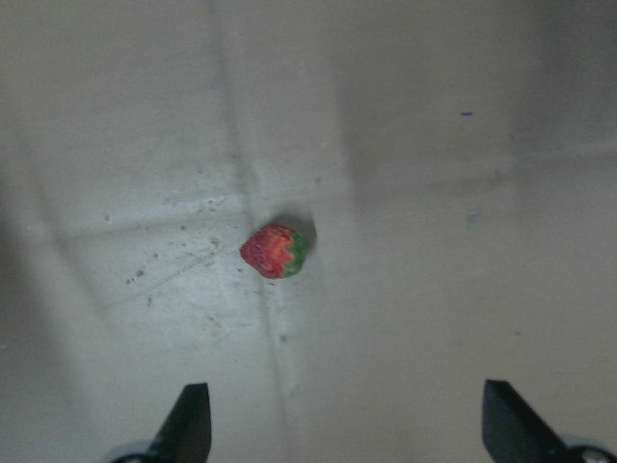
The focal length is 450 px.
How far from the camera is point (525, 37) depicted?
0.244 meters

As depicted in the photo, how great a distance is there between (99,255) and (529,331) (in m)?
0.275

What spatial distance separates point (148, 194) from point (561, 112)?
24.5cm

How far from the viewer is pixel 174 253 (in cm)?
28.0

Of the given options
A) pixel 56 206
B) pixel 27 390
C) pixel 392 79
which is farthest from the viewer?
pixel 27 390

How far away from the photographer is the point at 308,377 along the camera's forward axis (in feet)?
0.971

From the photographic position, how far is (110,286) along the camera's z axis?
286mm

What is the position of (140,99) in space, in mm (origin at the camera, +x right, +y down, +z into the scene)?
(-99, -76, 260)

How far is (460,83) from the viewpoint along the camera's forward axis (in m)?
0.251

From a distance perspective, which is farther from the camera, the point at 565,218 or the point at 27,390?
the point at 27,390

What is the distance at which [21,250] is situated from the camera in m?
0.283

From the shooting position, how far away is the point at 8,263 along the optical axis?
0.938 ft

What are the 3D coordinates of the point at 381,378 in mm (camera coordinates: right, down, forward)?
(46, 96, 294)

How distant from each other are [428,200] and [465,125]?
0.153ft

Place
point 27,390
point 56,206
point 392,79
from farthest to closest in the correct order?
point 27,390 > point 56,206 > point 392,79

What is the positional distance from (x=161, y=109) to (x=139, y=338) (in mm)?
147

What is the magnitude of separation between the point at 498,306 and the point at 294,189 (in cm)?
14.7

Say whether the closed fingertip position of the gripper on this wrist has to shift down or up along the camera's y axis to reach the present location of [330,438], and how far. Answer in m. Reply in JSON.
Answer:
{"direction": "down", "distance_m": 0.083}

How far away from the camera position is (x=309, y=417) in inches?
11.91

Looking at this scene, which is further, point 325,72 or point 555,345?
point 555,345

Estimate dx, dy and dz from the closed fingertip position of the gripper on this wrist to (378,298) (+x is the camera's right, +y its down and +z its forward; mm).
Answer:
(31, -16, 122)

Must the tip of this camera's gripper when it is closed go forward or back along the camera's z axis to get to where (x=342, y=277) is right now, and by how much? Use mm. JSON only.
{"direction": "forward", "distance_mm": 119}

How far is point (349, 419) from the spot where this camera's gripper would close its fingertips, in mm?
158

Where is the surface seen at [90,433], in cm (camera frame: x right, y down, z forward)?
(-15.4, 14.1, 31.2)

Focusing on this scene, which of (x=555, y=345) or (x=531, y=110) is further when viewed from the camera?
(x=555, y=345)

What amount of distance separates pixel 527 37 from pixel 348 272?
6.54 inches

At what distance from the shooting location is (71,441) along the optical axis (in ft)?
1.032
